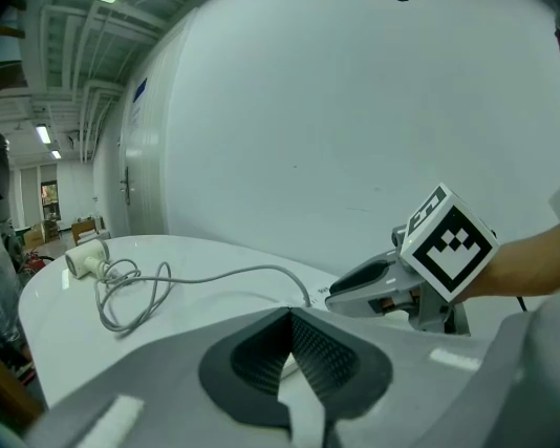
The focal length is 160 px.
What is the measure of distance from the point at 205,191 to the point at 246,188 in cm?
20.1

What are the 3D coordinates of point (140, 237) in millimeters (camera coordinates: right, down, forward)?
(-556, 51, 518)

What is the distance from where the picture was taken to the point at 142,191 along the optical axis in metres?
0.885

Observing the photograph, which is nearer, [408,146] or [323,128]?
[408,146]

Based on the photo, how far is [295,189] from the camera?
395mm

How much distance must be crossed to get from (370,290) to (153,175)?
3.509ft

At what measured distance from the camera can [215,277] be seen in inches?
12.64

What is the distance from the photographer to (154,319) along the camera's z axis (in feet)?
0.630

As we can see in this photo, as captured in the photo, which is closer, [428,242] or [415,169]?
[428,242]

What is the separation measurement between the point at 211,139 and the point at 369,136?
0.491 metres

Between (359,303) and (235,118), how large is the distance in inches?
21.82

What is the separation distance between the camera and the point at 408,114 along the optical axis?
0.241 m

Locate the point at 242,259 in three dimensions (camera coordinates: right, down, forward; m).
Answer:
(-0.101, 0.096, 0.419)

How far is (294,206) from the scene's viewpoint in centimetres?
40.4

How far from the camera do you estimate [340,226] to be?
0.359 m

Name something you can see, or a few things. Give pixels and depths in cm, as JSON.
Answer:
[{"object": "wall", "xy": [369, 116], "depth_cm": 28.1}]

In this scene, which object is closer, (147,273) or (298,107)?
(147,273)

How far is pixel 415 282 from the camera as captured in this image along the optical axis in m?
0.112
